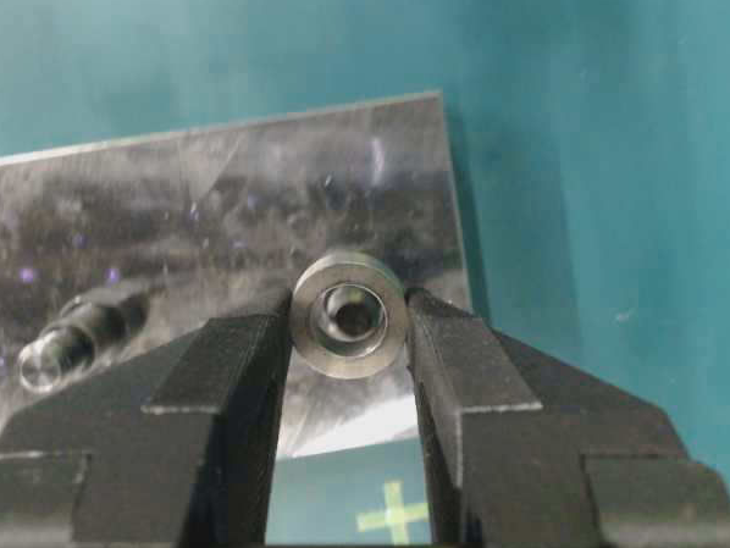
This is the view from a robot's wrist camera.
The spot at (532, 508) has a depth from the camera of 74 mm.
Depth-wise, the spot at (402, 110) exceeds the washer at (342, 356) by 60 mm.
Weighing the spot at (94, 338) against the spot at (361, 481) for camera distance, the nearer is the spot at (94, 338).
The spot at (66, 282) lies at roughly 227 mm from the camera.
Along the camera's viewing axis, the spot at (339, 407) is 236 mm out.
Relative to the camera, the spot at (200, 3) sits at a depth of 240 mm.
